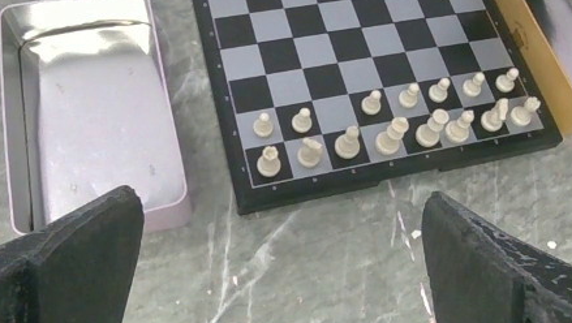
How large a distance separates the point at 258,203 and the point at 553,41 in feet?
1.09

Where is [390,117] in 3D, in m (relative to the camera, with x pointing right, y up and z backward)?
(0.087, 0.036, -0.465)

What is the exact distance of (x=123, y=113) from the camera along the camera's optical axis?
1.518 feet

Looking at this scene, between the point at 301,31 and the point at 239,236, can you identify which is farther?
the point at 301,31

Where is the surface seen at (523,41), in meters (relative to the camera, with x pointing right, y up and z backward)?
(0.217, 0.110, -0.501)

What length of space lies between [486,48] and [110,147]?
339mm

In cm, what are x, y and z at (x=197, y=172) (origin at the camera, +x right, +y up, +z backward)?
(-7.0, -0.8, -44.9)

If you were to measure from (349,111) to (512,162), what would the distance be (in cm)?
14.9

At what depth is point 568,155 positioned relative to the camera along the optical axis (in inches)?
19.10

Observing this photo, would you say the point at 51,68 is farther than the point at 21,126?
Yes

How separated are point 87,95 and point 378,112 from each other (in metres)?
0.24

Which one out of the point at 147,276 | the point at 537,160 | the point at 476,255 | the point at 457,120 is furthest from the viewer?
the point at 537,160

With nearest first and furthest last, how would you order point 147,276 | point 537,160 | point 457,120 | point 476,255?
point 476,255, point 147,276, point 457,120, point 537,160

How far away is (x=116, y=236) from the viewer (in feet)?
0.43

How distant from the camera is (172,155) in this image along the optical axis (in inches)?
17.74

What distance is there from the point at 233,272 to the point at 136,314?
74mm

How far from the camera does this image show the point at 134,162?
0.45m

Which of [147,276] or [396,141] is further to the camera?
[396,141]

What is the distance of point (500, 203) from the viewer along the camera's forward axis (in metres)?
0.46

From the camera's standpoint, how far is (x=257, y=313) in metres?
0.41

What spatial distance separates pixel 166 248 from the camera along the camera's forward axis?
42.4 cm

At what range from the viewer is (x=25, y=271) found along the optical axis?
9.1 centimetres

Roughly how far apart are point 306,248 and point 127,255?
30.2 cm
